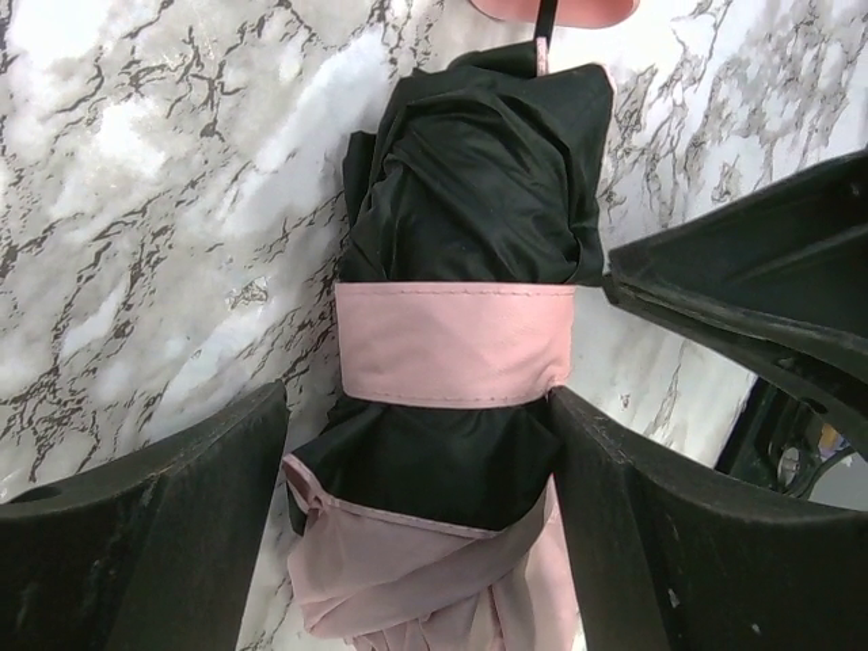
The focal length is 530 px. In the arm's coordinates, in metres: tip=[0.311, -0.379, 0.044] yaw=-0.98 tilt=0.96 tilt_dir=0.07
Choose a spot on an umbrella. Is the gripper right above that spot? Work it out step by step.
Umbrella: at (423, 507)
Spot straight below the gripper: (414, 398)
Offset right in the image ≈ -0.013 m
Offset up in the image ≈ -0.020 m
Image right, in the arm's axes = (cos(yaw), sin(yaw)) = (cos(-0.98), sin(-0.98)) = (0.557, -0.830)
Image up, in the arm's axes = (-sin(yaw), cos(yaw)) = (0.830, 0.557)
Move = offset right · image right + offset up · image up = -0.013 · (0.557, -0.830) + (-0.020) · (0.830, 0.557) = (-0.024, 0.000) m
Target = tip + move = (0.311, -0.379) + (-0.024, 0.000) = (0.287, -0.379) m
Distance to move = √((-0.024)² + 0.000²) = 0.024 m
Lined up (within 0.02 m)? 0.024 ≥ 0.02, so no
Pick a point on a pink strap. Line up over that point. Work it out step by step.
Pink strap: at (423, 345)
Spot straight below the gripper: (414, 398)
Offset right in the image ≈ -0.009 m
Offset up in the image ≈ 0.017 m
Image right, in the arm's axes = (cos(yaw), sin(yaw)) = (cos(-0.98), sin(-0.98)) = (0.557, -0.830)
Image up, in the arm's axes = (-sin(yaw), cos(yaw)) = (0.830, 0.557)
Move = offset right · image right + offset up · image up = -0.009 · (0.557, -0.830) + 0.017 · (0.830, 0.557) = (0.009, 0.017) m
Target = tip + move = (0.311, -0.379) + (0.009, 0.017) = (0.320, -0.362) m
Distance to move = √(0.009² + 0.017²) = 0.019 m
Lined up before moving (within 0.02 m)? 0.019 < 0.02, so yes
